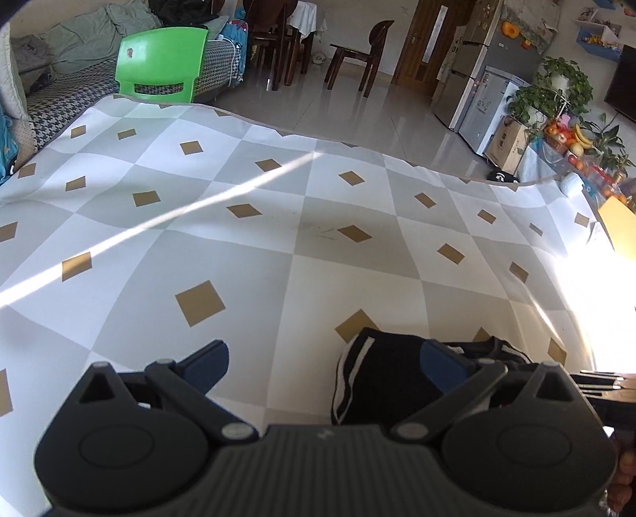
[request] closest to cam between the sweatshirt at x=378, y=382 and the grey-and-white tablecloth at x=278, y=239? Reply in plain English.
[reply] The sweatshirt is nearer the lens.
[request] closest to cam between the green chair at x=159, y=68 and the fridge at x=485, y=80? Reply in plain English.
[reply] The green chair is nearer the lens.
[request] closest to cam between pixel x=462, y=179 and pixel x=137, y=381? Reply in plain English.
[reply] Pixel x=137, y=381 is nearer the lens.
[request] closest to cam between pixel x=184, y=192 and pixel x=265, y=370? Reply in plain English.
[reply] Pixel x=265, y=370 is nearer the lens.
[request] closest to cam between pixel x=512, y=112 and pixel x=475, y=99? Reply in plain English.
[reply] Pixel x=512, y=112 is nearer the lens.
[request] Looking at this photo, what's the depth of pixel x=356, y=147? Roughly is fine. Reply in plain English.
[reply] It's roughly 69 cm from the lens.
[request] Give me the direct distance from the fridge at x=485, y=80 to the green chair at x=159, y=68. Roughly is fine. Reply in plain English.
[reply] 242 cm
